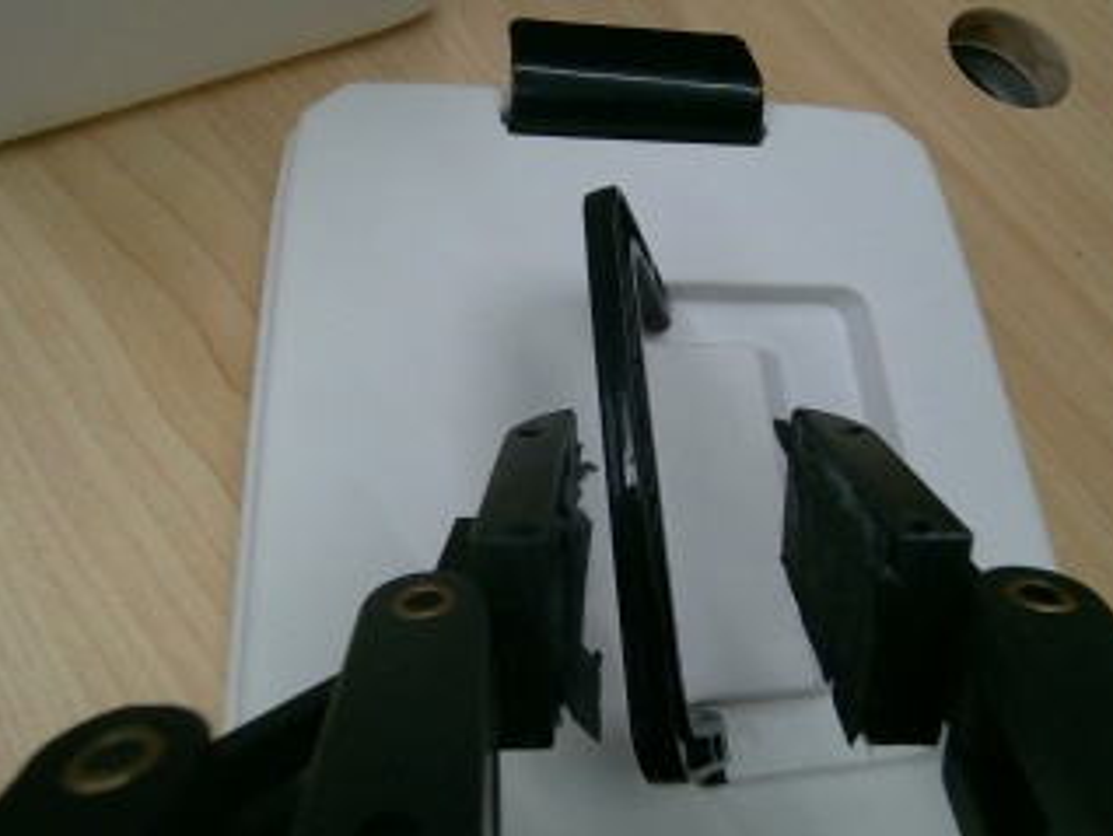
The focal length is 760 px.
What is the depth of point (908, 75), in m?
0.268
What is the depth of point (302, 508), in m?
0.152
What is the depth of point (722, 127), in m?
0.204
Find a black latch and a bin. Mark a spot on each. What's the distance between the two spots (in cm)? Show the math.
Black latch: pixel (631, 78), depth ≈ 19.5 cm
Bin: pixel (92, 57), depth ≈ 19.0 cm
Offset in the image plane ≈ 13.6 cm
Depth offset = 19.5 - 19.0 = 0.5 cm
Total distance = √(offset in the image plane² + depth offset²) = √(13.6² + 0.5²) = 13.6 cm
